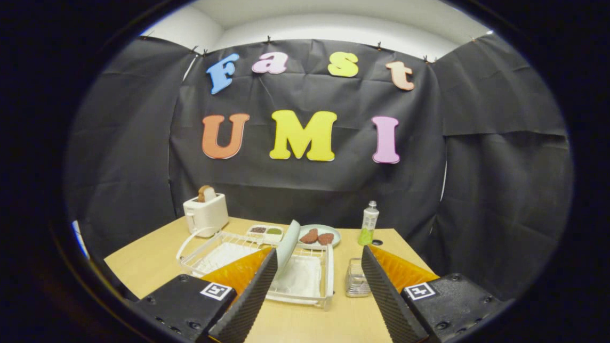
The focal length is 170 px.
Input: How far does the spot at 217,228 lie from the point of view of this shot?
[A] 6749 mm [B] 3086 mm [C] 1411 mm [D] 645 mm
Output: D
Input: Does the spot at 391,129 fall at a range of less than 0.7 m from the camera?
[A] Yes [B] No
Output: B
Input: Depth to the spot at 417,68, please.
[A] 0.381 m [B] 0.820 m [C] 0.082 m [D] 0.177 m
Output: B
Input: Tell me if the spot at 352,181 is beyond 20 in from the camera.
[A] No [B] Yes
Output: B
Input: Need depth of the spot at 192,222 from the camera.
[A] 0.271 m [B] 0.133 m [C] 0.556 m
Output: C
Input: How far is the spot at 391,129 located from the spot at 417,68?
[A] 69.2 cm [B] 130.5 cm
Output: A
